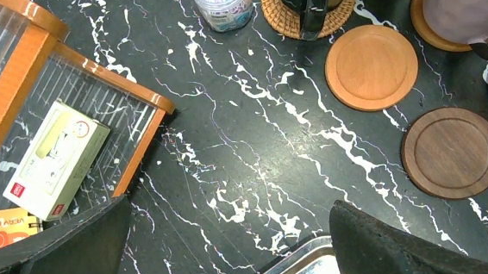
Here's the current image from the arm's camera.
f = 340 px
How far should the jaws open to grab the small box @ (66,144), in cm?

roughly 6.0 centimetres

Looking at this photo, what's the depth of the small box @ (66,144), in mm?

Its depth is about 336 millimetres.

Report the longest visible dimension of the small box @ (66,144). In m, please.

Around 0.110 metres, longest side.

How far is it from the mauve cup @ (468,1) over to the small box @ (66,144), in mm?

About 379 millimetres.

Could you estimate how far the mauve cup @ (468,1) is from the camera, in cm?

The mauve cup @ (468,1) sits about 27.0 centimetres away.

